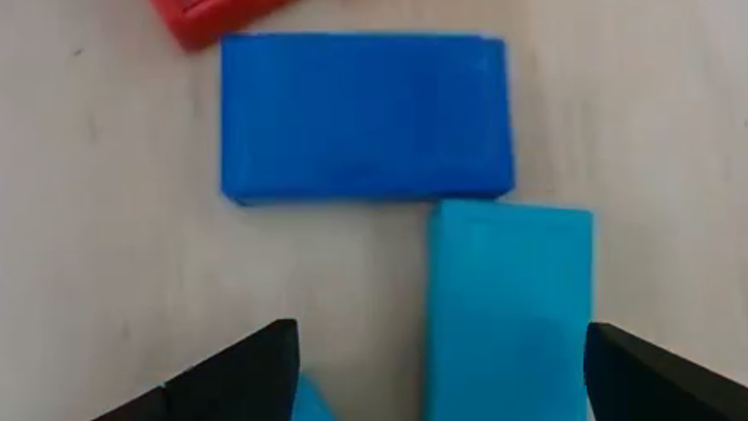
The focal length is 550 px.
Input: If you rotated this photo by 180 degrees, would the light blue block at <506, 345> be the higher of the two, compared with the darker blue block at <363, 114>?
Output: yes
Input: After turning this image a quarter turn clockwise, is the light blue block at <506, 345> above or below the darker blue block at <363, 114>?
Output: below
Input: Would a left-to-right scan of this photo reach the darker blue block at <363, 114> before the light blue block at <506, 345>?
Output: yes
